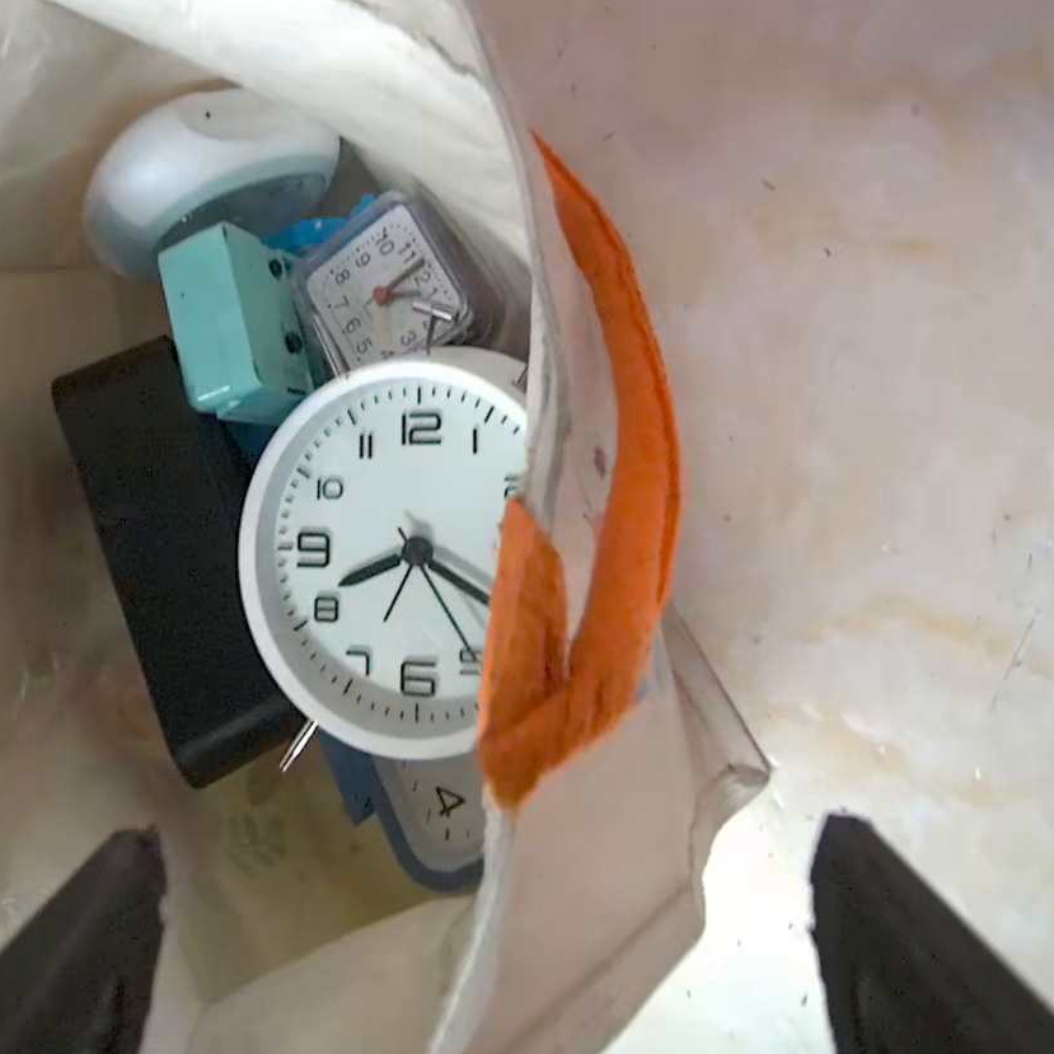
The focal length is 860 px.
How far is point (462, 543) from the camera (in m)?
0.238
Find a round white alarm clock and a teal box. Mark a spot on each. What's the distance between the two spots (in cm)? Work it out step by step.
Round white alarm clock: at (379, 552), depth ≈ 24.5 cm
Teal box: at (225, 314), depth ≈ 31.0 cm
Difference in the image plane ≈ 9.4 cm
Depth difference = 31.0 − 24.5 = 6.5 cm
Straight-line distance = √(difference in the image plane² + depth difference²) = √(9.4² + 6.5²) = 11.4 cm
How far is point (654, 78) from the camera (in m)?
0.360
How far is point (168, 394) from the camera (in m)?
0.309
